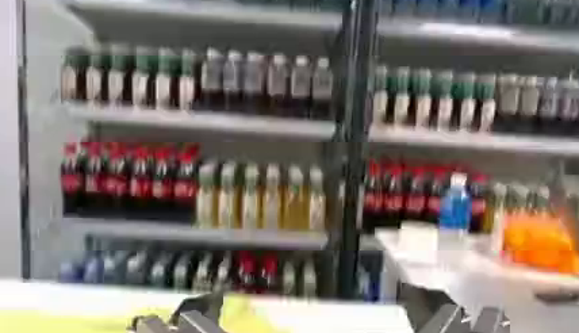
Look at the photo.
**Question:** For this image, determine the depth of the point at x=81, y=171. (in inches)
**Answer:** Roughly 57 in.

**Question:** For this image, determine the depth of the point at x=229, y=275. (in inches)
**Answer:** Roughly 58 in.

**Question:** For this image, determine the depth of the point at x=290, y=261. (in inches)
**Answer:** Roughly 62 in.

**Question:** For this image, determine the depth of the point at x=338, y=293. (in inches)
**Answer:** Roughly 55 in.

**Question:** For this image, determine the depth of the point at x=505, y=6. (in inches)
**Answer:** Roughly 59 in.

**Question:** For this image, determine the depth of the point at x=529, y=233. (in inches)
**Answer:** Roughly 41 in.

